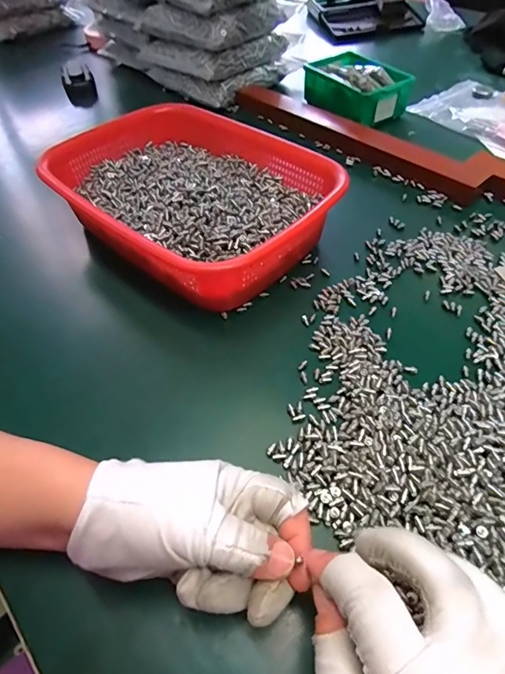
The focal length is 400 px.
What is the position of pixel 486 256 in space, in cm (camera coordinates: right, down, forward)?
(23.6, -8.1, 40.5)

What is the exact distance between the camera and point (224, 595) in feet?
0.636

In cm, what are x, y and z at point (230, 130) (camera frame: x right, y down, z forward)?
(-2.6, -24.4, 47.6)

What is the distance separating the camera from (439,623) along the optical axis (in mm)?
148

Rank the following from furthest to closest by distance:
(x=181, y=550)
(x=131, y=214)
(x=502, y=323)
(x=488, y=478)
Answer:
(x=131, y=214)
(x=502, y=323)
(x=488, y=478)
(x=181, y=550)

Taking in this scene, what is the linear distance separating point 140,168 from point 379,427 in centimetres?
37.0

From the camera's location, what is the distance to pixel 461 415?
0.293m

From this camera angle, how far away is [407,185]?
49.6 centimetres

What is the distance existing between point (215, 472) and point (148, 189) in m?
0.322

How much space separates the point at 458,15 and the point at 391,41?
0.547ft

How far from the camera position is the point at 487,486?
256mm

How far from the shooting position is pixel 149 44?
68.0cm

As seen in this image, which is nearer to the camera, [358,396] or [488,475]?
[488,475]

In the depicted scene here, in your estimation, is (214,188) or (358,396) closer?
(358,396)

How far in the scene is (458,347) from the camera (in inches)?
13.29

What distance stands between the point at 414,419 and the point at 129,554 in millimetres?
202

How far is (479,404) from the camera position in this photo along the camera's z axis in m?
0.296

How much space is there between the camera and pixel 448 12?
859 millimetres

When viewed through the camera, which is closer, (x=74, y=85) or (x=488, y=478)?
(x=488, y=478)

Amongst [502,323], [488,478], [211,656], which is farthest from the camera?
[502,323]

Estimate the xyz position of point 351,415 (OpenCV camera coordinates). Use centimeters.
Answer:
(7.3, 5.8, 29.6)

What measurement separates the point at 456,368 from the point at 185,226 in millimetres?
266

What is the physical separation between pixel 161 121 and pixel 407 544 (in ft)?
1.627
